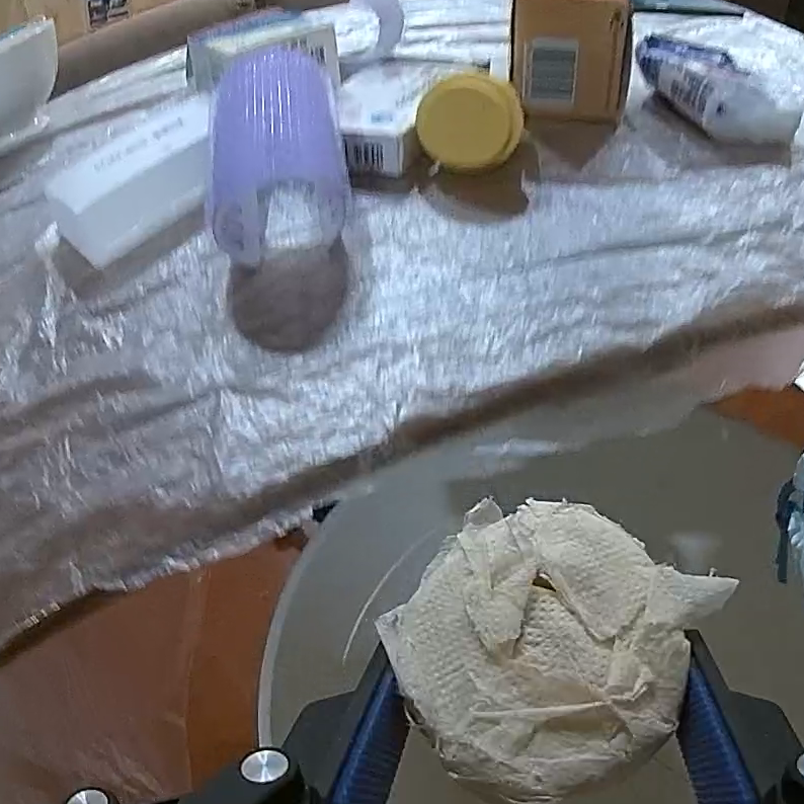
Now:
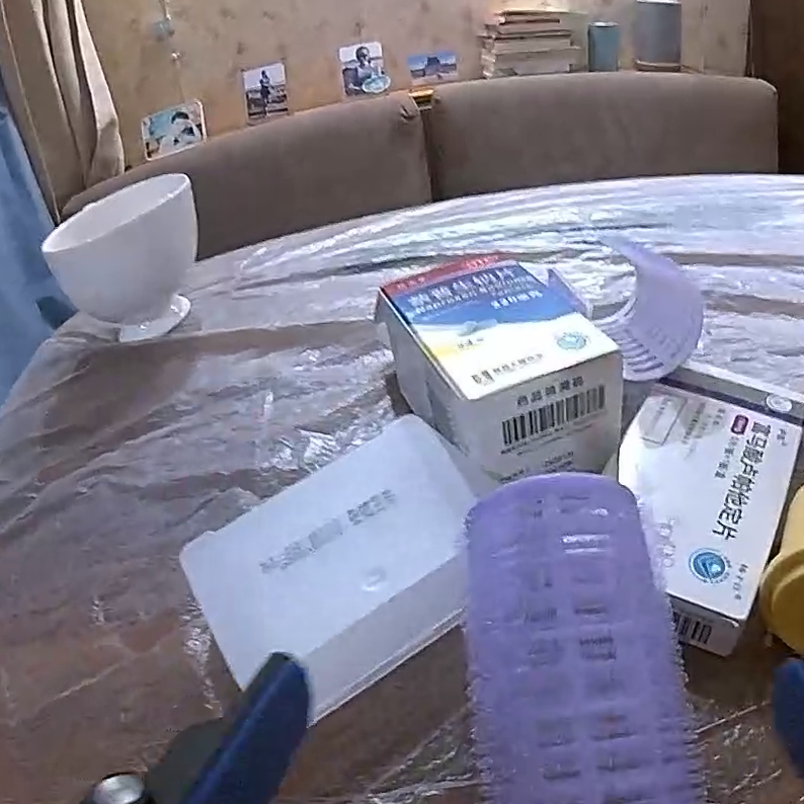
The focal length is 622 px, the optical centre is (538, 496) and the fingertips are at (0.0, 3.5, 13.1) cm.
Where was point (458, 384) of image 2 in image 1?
[226, 50]
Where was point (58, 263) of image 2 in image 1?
out of view
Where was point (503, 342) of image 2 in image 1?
[259, 33]
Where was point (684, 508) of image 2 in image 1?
[372, 101]
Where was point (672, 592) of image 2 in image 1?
[350, 131]
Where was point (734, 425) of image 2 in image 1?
[423, 70]
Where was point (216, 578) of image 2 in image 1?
[63, 184]
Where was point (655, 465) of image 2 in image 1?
[359, 89]
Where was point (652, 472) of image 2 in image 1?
[356, 92]
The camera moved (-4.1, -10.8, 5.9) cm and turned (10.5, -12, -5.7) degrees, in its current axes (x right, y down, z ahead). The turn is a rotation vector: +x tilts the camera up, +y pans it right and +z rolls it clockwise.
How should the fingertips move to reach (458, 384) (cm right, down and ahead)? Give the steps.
In image 1: (226, 50)
Lens distortion: too large to triangulate
Depth ≈ 14.4 cm
Right of the camera = (x - centre x) · depth / focal length = (458 - 538) · 14.4 / 622 = -1.9 cm
Down from the camera = (y - centre y) · depth / focal length = (384 - 496) · 14.4 / 622 = -2.6 cm
From the fingertips = (right, down, depth) - fingertips = (-1.9, -2.6, 14.4) - (0.0, 3.5, 13.1) = (-1.9, -6.1, 1.3) cm
Between the fingers? no
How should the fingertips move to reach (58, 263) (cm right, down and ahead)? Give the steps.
In image 1: out of view, so can't triangulate
Depth ≈ 19.4 cm
Right of the camera ≈ -20.7 cm
Down from the camera ≈ -10.0 cm
From the fingertips = (right, down, depth) - fingertips = (-20.7, -10.0, 19.4) - (0.0, 3.5, 13.1) = (-20.7, -13.5, 6.3) cm
Between the fingers? no
